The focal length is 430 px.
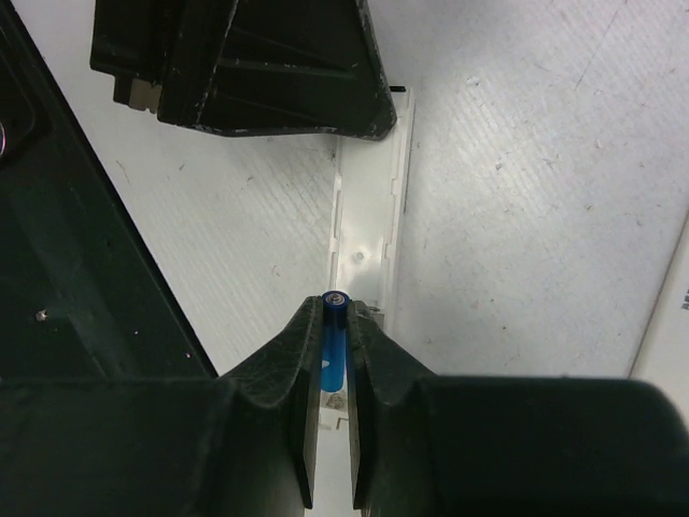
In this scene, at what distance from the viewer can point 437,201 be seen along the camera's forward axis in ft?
0.623

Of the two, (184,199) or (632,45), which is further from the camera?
(184,199)

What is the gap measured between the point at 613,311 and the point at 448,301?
67 millimetres

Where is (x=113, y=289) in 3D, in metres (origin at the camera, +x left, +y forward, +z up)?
(0.130, 0.239, -0.018)

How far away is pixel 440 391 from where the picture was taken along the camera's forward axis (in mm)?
33

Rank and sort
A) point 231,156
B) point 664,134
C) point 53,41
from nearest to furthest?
point 664,134
point 231,156
point 53,41

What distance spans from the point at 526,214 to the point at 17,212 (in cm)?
28.3

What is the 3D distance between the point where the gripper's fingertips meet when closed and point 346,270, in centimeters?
5.5

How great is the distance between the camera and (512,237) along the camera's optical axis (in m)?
0.183

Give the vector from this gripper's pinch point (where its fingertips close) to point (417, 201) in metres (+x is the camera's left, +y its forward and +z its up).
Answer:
(-0.037, 0.043, 0.044)

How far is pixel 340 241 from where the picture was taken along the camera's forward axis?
0.665ft

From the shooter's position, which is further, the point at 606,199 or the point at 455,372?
the point at 455,372

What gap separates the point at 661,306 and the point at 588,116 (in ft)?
0.268

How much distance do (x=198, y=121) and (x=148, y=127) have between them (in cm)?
12.9

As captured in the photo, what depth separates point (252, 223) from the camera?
214 mm

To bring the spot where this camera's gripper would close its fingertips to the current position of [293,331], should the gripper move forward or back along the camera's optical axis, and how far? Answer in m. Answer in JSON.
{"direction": "back", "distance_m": 0.040}

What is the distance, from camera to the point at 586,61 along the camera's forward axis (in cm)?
17.0

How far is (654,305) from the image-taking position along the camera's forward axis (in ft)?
0.561

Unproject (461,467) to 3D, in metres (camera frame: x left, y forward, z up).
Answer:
(-0.008, 0.030, -0.015)

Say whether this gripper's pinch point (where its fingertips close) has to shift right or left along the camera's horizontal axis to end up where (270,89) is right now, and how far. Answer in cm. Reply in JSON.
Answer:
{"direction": "left", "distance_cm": 1.9}

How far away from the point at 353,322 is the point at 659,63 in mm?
160

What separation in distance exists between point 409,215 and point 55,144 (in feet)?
0.676

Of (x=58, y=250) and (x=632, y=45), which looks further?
(x=58, y=250)

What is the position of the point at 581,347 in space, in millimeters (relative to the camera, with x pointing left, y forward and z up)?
(-102, 179, -38)

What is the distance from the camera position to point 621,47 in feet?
0.548

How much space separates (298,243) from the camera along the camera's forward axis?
0.208 metres

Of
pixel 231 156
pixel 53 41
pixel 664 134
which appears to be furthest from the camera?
pixel 53 41
